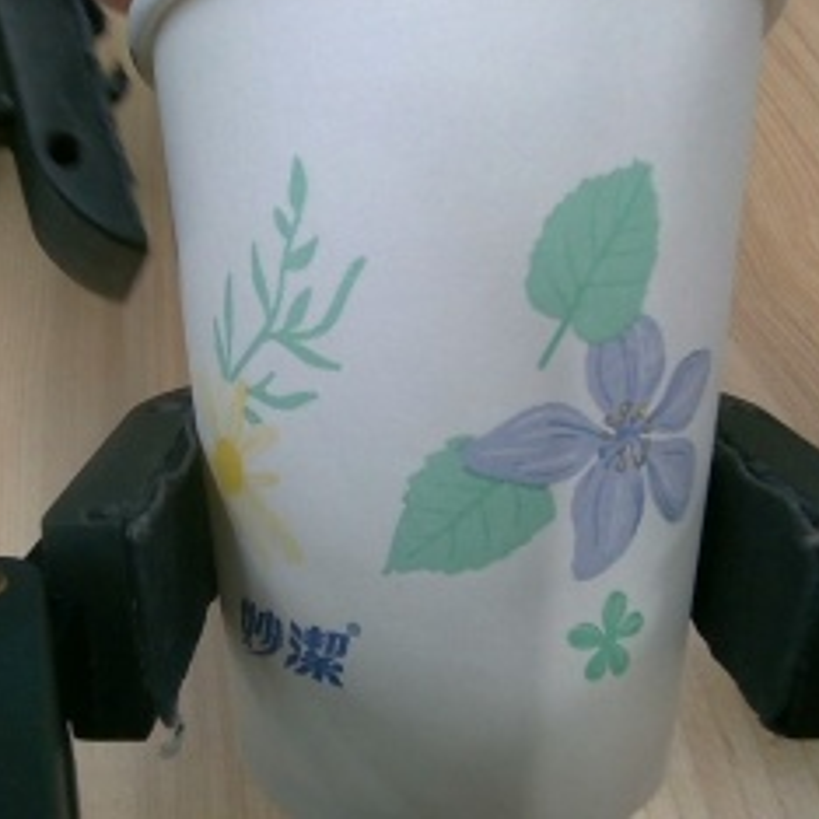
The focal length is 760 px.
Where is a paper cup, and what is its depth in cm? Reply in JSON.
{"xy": [456, 145], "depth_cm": 5.9}
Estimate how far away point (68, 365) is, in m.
0.244
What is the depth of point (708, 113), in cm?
6.4
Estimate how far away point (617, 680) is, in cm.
7.6
